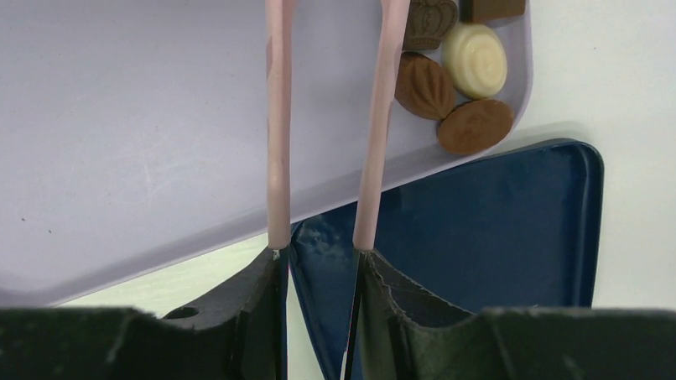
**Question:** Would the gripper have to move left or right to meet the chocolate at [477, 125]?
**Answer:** The chocolate at [477, 125]? right.

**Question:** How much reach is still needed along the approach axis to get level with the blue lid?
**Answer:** 1.8 inches more.

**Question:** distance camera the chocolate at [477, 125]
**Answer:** It's about 6.8 inches away.

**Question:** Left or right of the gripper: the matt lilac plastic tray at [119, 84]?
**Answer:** Left for the matt lilac plastic tray.

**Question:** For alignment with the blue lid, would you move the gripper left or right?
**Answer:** Going by the photo, right.

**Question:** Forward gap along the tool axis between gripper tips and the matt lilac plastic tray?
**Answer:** The matt lilac plastic tray is 2.3 inches ahead.

